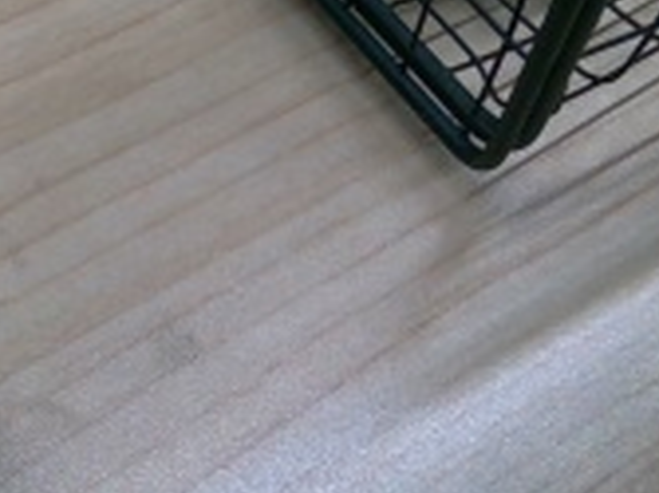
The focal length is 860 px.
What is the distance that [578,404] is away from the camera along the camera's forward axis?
0.355 ft

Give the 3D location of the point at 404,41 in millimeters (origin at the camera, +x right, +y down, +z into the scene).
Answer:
(10, -29, 126)

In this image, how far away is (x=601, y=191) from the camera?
125mm

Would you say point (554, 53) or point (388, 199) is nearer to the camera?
point (554, 53)

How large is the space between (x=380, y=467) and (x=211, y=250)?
0.118 feet

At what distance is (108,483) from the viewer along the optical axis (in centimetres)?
9.6

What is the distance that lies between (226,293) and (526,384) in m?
0.039

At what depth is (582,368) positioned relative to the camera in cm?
11.1

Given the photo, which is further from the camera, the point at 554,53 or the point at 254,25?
the point at 254,25

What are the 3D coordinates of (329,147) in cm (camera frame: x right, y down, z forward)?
(0.0, -1.4, 12.4)

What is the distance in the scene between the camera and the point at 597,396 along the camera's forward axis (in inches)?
4.29

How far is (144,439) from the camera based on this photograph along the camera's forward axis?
0.326 feet

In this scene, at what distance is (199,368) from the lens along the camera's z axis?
0.105 meters

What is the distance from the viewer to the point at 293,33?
0.134 meters

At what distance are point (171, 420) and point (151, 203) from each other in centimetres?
3.1
